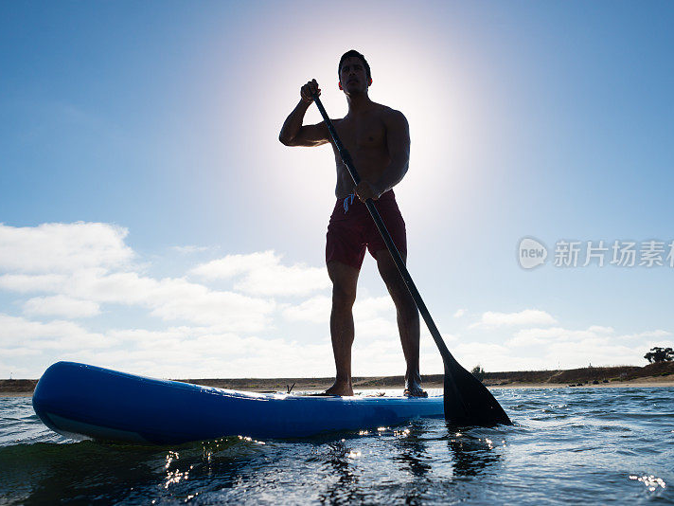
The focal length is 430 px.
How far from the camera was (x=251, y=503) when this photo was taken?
4.82ft

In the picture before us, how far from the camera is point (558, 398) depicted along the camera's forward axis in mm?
11288

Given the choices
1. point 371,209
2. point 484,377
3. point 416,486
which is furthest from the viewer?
point 484,377

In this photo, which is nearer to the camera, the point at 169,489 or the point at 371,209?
the point at 169,489

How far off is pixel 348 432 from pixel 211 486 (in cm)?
161

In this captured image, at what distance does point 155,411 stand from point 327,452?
3.15ft

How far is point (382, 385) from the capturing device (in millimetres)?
63671

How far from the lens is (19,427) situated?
487cm

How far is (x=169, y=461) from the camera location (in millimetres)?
2197

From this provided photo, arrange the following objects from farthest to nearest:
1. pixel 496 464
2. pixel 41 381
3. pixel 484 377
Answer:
1. pixel 484 377
2. pixel 41 381
3. pixel 496 464

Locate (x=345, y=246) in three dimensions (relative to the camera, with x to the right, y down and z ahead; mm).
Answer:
(93, -64, 4214)

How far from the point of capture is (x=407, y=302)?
13.9 ft

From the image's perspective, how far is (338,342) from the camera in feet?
13.0

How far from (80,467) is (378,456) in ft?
4.76

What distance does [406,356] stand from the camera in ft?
13.8

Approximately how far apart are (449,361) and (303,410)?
4.10 feet

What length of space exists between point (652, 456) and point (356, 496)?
1709mm

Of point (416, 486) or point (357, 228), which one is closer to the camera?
point (416, 486)

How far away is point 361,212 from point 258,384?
67.1 m

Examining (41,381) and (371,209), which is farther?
(371,209)

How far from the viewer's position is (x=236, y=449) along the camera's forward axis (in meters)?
2.44

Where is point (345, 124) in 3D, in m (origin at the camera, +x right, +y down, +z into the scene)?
(0.09, -1.38, 4.61)

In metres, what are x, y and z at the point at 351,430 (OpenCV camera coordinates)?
(0.11, 1.32, 3.21)
